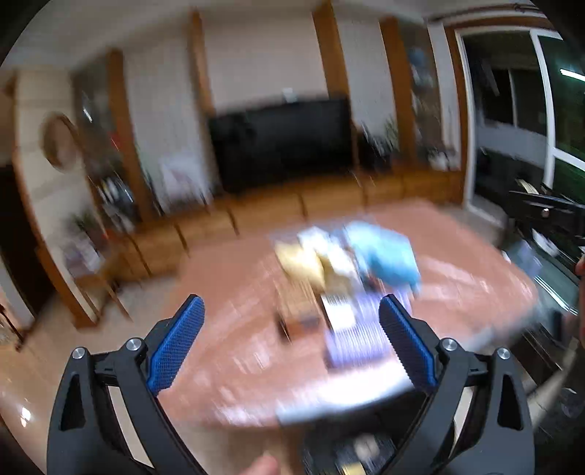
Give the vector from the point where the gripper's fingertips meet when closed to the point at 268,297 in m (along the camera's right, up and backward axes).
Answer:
(-0.035, -0.062, -0.231)

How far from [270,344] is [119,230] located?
2.361 metres

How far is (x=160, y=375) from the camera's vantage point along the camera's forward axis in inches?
2.44

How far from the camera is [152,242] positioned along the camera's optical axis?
5.528 feet

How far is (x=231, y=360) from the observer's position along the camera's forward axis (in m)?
0.259

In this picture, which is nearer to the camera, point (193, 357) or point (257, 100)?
point (193, 357)

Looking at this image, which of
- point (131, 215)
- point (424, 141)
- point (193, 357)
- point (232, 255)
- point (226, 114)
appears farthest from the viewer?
point (424, 141)

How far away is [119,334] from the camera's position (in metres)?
1.239

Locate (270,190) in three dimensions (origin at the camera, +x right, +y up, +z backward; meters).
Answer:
(-0.173, 0.427, -1.942)

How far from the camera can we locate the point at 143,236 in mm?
1639

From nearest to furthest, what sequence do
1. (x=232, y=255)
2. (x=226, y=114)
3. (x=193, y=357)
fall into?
(x=193, y=357), (x=232, y=255), (x=226, y=114)

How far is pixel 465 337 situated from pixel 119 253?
84.01 inches

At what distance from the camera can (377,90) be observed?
1987 millimetres

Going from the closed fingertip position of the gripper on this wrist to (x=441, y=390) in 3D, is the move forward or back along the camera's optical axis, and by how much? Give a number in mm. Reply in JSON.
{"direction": "back", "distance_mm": 87}

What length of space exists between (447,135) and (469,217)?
1.019m

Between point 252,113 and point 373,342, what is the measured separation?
183.5 cm

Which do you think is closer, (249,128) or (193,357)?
(193,357)

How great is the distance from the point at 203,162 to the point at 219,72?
0.942 metres

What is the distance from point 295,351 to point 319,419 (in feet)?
0.329

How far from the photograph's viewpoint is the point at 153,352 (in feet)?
0.213

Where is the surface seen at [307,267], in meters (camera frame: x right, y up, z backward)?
(0.024, -0.040, -0.313)

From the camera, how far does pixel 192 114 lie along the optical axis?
5.796 ft

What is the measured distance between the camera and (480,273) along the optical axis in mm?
301

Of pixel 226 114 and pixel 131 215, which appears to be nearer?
pixel 226 114

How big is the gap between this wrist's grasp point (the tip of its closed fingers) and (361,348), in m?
0.147

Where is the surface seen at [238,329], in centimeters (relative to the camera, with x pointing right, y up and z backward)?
(-7.6, -13.4, -30.8)

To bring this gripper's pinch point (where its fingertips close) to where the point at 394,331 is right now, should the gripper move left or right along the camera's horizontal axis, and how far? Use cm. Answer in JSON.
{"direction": "right", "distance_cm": 4.6}
